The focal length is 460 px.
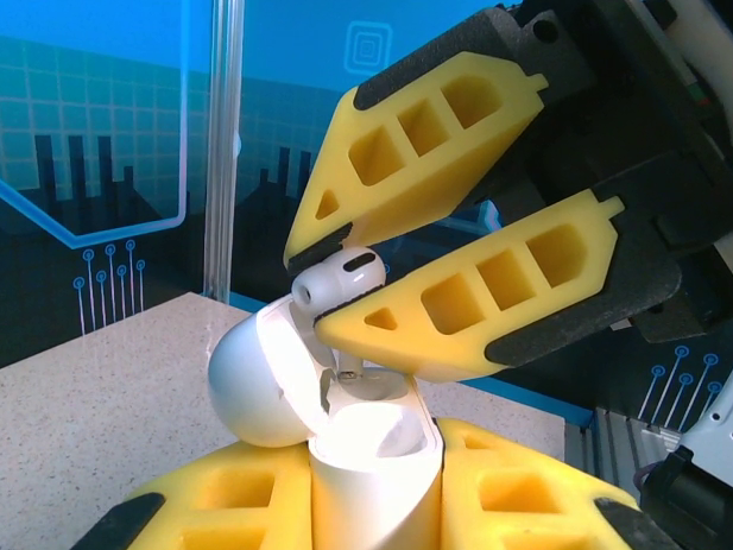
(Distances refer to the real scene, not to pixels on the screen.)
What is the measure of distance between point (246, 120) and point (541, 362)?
65.6 centimetres

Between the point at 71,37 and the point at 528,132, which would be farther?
the point at 71,37

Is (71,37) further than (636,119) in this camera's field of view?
Yes

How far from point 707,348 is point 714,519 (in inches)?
14.79

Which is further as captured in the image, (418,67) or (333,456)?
(418,67)

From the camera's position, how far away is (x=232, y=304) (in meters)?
0.932

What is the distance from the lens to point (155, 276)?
2.660ft

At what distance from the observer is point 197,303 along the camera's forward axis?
86.0 cm

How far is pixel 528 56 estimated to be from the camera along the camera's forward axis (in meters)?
0.096

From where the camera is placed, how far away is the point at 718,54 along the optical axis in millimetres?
96

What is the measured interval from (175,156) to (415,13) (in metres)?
0.447

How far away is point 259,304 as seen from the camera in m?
0.925

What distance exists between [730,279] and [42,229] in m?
0.719

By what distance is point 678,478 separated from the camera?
1.206 feet

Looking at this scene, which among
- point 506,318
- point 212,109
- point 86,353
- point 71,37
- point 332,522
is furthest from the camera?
point 212,109

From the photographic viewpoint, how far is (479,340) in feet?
0.297

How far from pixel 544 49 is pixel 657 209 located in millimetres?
41

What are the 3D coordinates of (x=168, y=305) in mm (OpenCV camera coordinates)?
(-359, 56, 837)

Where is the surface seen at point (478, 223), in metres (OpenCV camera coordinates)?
(0.176, -0.080, 0.726)

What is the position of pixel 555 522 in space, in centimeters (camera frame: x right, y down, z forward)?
(2.6, 3.3, 6.2)

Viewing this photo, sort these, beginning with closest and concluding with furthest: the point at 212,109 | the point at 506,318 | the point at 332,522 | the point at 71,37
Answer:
the point at 332,522 < the point at 506,318 < the point at 71,37 < the point at 212,109

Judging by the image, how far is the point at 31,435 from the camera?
50.1cm

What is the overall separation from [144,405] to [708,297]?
60.5 cm
